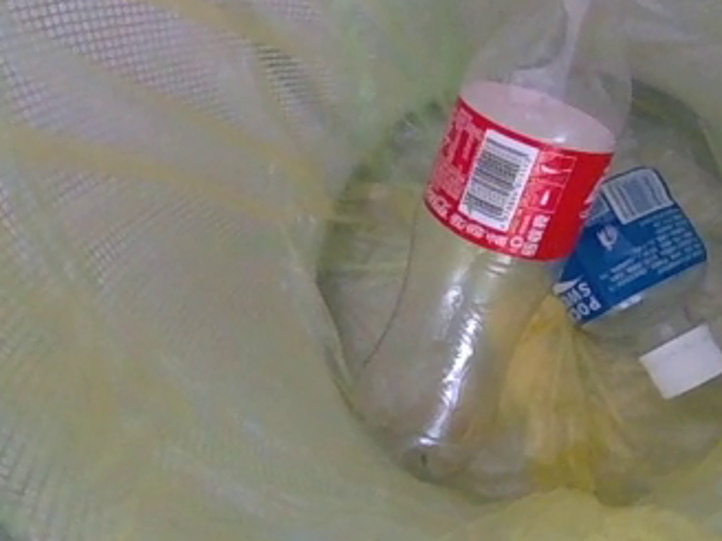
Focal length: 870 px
closer to gripper tips (the blue-labelled bottle located at (635, 249), the bin located at (117, 205)): bin
required lateral move for the red-labelled bottle located at (513, 183): right
